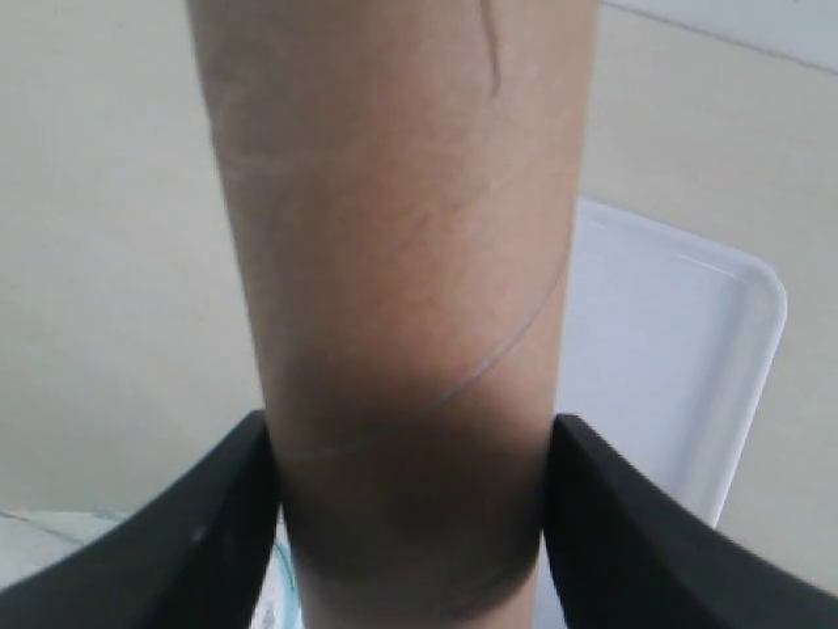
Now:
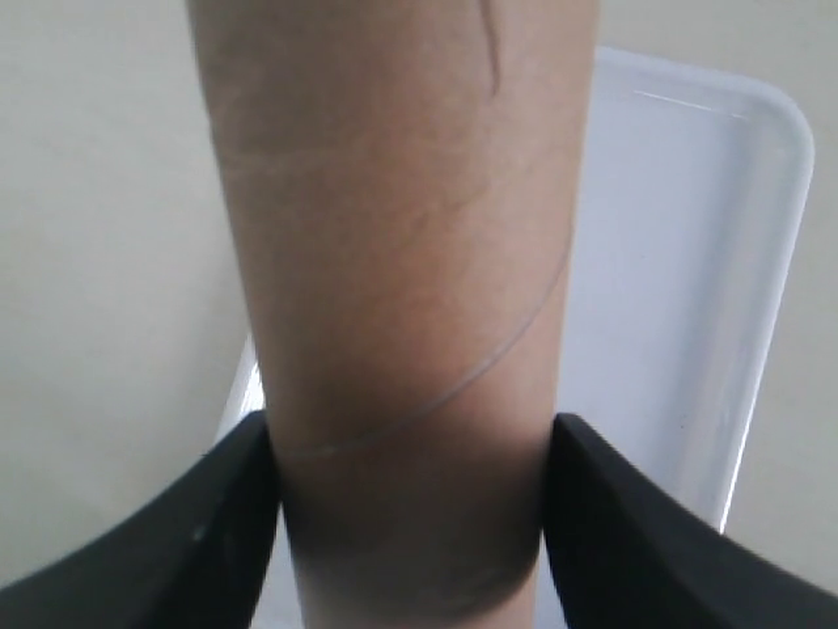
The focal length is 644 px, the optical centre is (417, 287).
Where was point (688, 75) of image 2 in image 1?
[706, 246]
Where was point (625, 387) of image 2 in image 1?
[643, 451]
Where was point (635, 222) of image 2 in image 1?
[661, 337]
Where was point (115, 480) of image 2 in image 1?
hidden
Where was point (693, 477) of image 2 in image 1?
hidden
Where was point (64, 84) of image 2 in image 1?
hidden
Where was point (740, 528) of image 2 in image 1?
hidden
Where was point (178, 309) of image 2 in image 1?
hidden
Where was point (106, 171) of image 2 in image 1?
hidden
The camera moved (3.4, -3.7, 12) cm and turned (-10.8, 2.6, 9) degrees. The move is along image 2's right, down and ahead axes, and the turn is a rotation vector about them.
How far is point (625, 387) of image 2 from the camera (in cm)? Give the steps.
In image 1: (643, 451)
Lens distortion: small
Corrected for the turn = (643, 451) rotated by (10.8, -2.6, -9) degrees = (618, 292)
Disparity in y = 292 − 387 = -95 px
Pixels from centre = 292 − 287 = 5 px
Depth = (focal length × move down − pixels from centre × move ahead) ÷ disparity = (644 × (-3.7) − 5 × 12) ÷ (-95) = (-2382.8 − 60) ÷ (-95) = -2442.8 ÷ (-95) = 25.7 cm
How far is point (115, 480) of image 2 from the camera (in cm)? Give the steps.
In image 1: hidden, so can't triangulate
Depth ≈ 28.1 cm
